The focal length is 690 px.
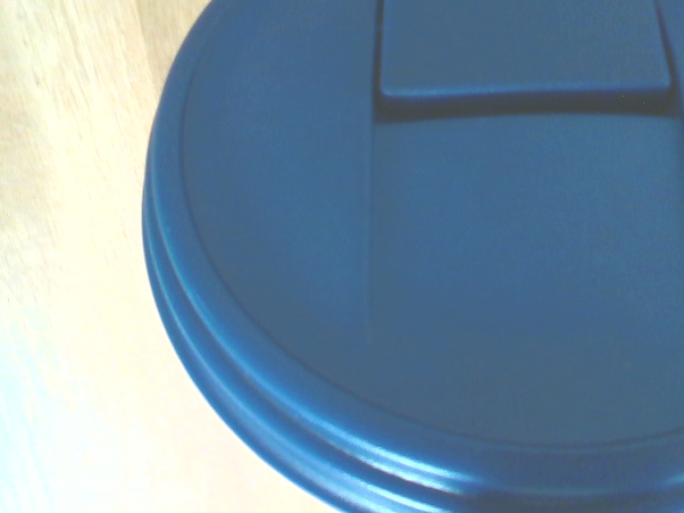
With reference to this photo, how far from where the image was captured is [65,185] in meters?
0.339

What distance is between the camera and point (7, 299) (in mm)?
361

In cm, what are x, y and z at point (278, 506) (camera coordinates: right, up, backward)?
(-3.9, -15.7, -43.5)

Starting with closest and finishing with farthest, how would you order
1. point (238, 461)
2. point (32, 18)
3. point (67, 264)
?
point (32, 18), point (67, 264), point (238, 461)

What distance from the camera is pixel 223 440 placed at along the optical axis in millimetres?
412

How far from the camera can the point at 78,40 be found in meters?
0.312

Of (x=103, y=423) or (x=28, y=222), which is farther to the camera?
(x=103, y=423)

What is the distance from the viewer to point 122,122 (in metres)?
0.329

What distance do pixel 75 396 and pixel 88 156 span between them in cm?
14.1

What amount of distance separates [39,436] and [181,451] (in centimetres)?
8.0

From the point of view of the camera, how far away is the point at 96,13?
0.308 meters

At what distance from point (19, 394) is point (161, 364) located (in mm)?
80

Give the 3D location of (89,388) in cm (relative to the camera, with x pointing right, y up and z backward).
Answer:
(-14.1, -7.4, -38.8)

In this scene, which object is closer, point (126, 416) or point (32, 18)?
point (32, 18)

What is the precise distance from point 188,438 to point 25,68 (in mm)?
221

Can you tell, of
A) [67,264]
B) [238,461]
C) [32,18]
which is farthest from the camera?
[238,461]

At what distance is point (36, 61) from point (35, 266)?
0.340 ft

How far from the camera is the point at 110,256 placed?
35.7cm

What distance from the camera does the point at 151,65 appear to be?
319 millimetres

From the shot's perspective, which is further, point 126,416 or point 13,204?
point 126,416

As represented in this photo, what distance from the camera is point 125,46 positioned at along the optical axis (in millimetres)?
315

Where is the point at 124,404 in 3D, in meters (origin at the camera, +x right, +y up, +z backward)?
(-0.124, -0.084, -0.395)

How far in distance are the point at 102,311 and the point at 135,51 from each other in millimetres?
138
